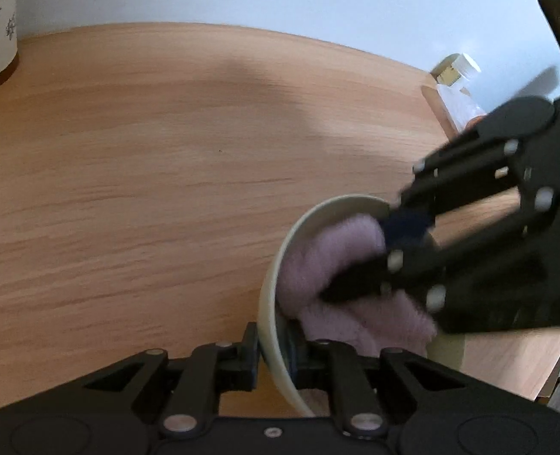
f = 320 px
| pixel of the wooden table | x=146, y=172 |
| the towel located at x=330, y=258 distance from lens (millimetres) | 141 |
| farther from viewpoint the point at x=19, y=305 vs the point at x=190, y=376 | point at x=19, y=305 |
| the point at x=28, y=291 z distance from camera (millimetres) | 128 |
